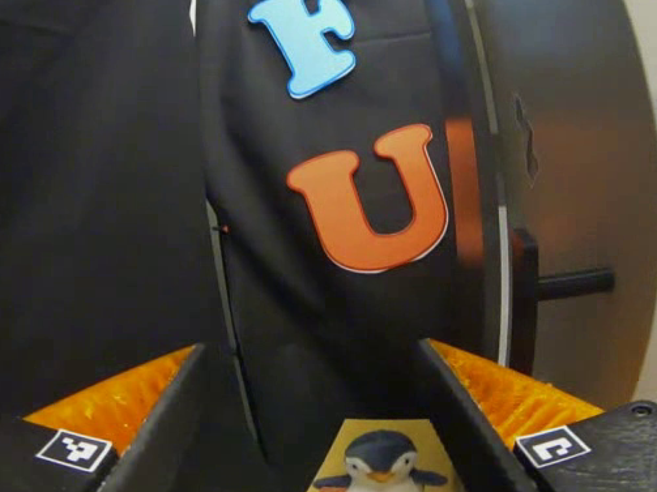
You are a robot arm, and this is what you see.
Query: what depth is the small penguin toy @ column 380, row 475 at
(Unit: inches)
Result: About 19.1 inches from the camera.
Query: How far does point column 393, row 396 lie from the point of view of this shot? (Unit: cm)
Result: It's 91.4 centimeters away.
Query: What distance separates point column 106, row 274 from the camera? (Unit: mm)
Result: Point column 106, row 274 sits about 627 millimeters away.
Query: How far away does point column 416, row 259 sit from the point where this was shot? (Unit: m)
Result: I'd say 0.826 meters.
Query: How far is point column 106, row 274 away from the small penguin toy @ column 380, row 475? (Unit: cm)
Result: Roughly 54.0 centimeters in a straight line.
